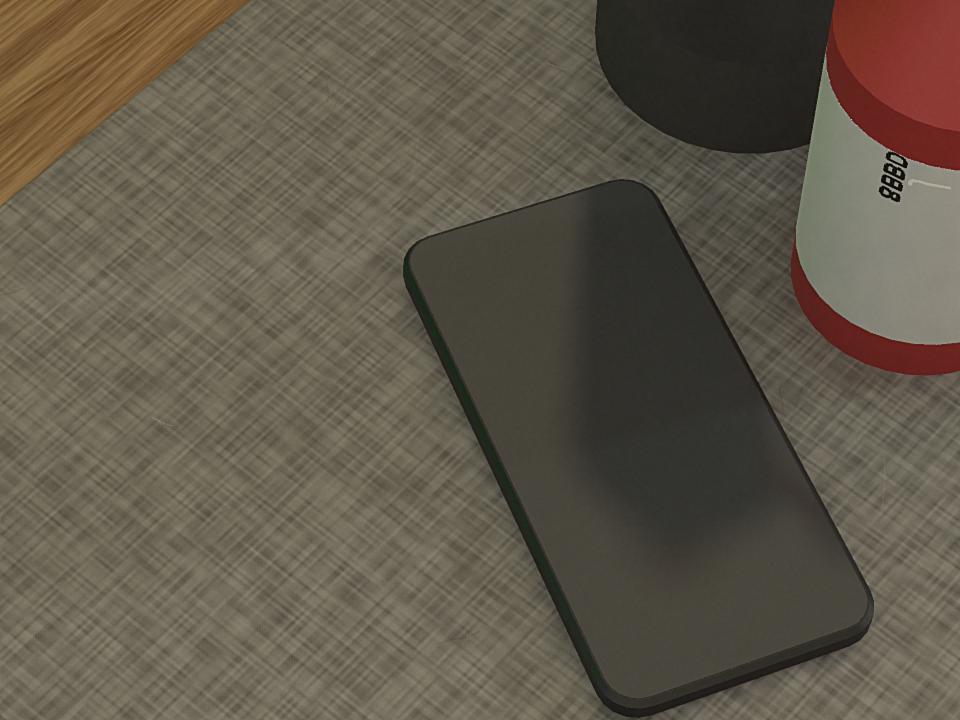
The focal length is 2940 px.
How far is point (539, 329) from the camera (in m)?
0.810
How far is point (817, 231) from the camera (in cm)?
79.4
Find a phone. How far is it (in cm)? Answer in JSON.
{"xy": [635, 448], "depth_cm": 78.8}
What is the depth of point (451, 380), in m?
0.806
